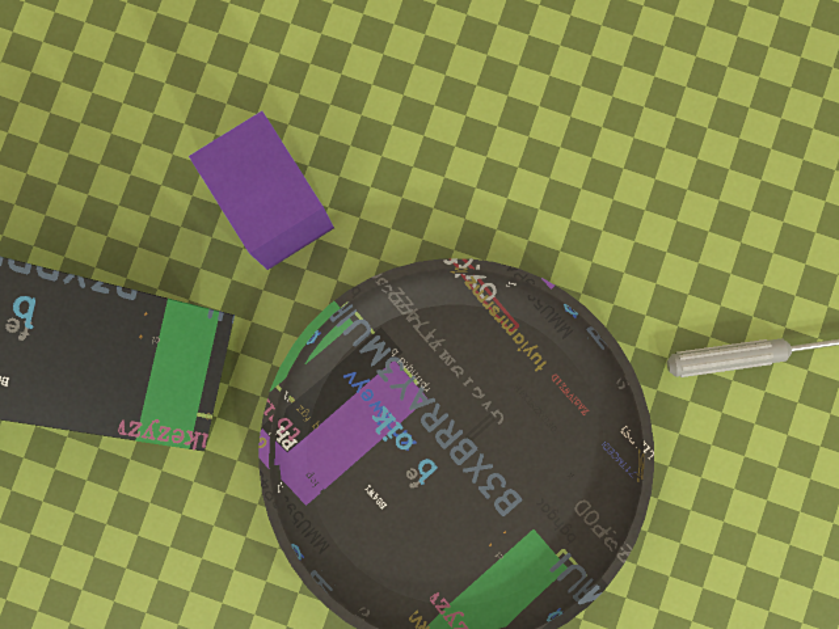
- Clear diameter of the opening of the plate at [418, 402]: 17.3 cm
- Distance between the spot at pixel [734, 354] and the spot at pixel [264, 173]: 23.5 cm
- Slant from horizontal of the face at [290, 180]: 0°
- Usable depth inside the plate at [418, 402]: 1.7 cm
